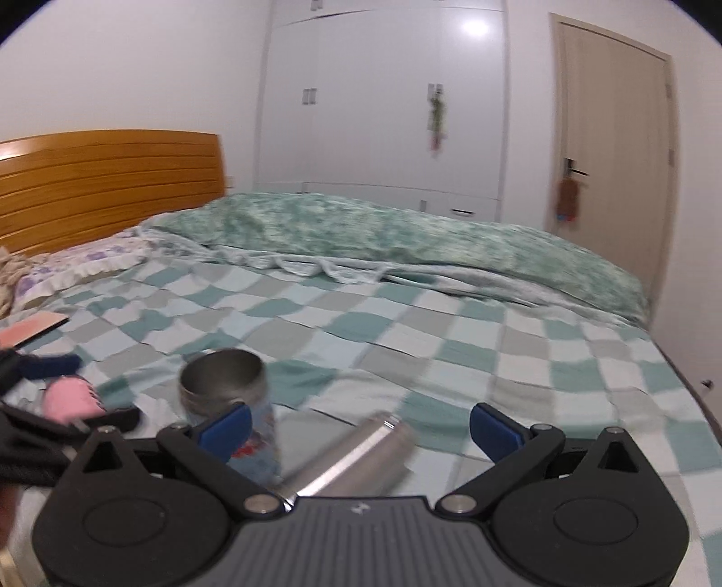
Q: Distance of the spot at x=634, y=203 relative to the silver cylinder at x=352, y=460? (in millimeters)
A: 2122 mm.
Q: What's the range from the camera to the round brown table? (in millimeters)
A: No round brown table visible.
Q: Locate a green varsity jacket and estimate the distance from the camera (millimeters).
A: No green varsity jacket visible.
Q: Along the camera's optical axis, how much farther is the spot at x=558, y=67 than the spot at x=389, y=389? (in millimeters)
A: 840 mm.
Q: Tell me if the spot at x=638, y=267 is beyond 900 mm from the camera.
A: Yes.
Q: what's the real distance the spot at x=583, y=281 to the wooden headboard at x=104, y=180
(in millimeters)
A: 1825 mm.
